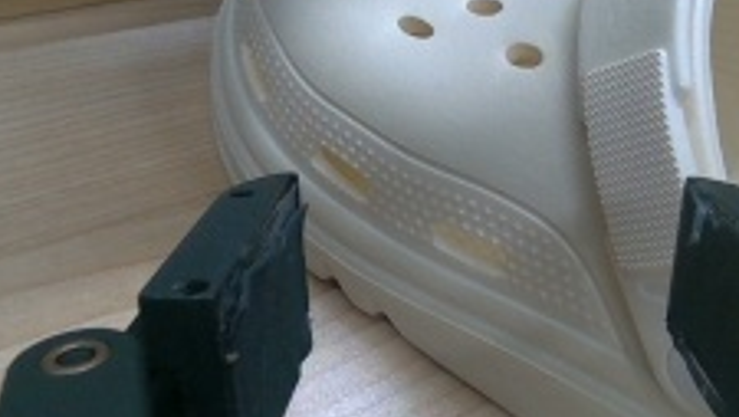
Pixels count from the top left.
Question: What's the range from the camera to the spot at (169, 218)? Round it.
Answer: Its depth is about 20 centimetres.

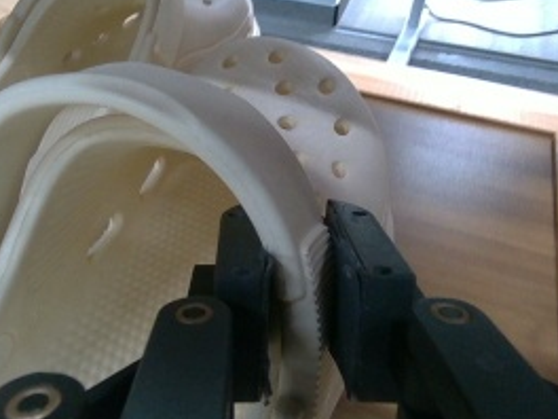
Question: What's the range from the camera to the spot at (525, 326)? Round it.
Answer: Its depth is about 21 centimetres.

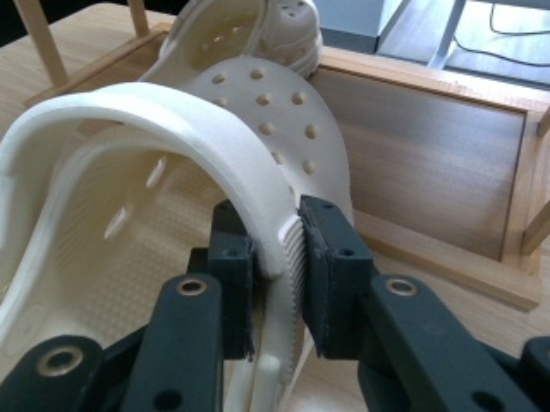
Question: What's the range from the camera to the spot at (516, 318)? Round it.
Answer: Its depth is about 23 centimetres.

